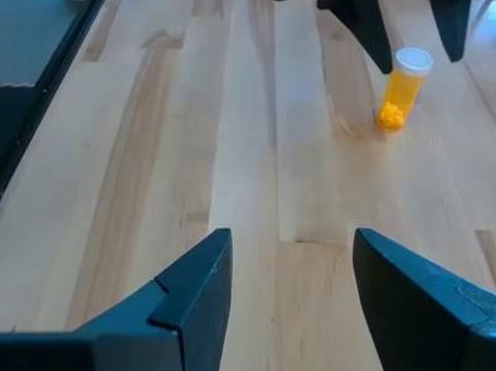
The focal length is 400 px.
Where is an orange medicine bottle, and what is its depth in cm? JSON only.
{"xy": [412, 58], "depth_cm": 28.0}
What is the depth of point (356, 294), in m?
0.232
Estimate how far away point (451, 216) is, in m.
0.270
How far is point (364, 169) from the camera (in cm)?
29.3
